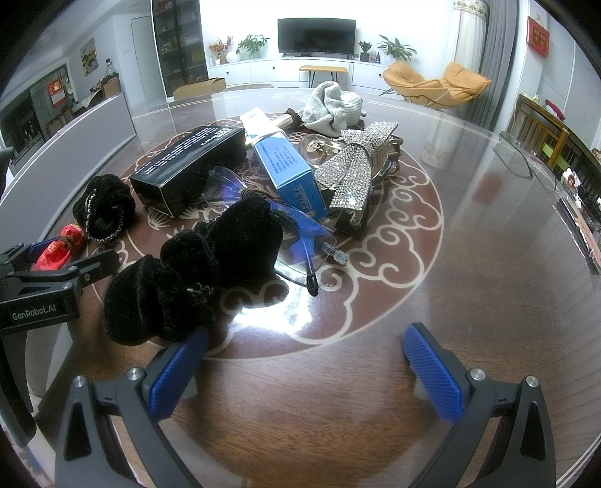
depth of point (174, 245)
About 11.0 centimeters.

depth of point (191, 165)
About 16.4 centimeters.

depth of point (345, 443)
About 8.5 centimeters.

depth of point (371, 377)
About 10.5 centimeters.

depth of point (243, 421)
About 9.2 centimeters.

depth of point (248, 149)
About 23.2 centimeters.

